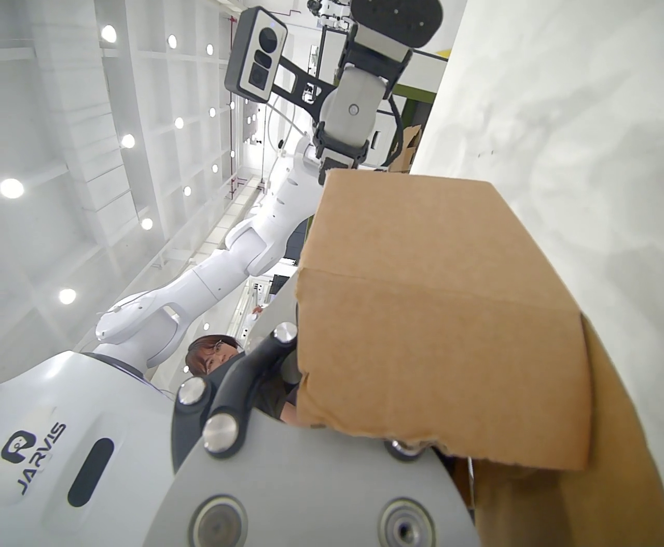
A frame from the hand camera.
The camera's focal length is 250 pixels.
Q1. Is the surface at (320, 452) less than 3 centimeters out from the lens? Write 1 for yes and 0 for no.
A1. 0

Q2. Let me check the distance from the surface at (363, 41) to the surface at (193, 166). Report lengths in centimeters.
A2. 670.7 centimeters

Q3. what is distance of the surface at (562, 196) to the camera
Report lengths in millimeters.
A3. 182 millimeters

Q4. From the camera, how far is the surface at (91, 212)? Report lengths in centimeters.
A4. 384.6 centimeters

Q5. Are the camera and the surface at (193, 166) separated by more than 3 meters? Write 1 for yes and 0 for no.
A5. 1

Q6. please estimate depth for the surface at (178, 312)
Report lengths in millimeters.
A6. 472 millimeters

